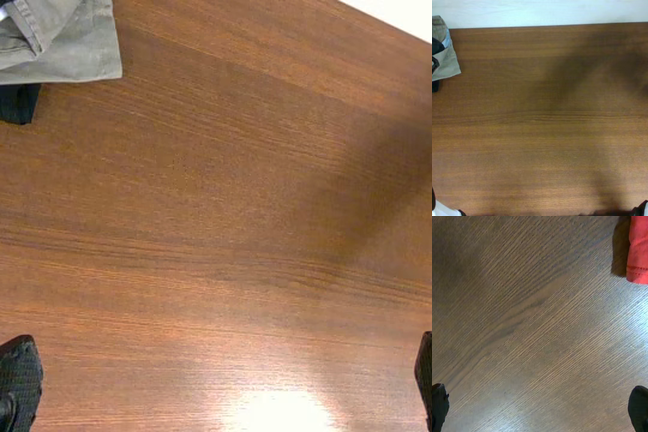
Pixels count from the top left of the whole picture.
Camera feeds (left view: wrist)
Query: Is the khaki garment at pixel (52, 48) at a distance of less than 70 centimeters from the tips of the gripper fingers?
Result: yes
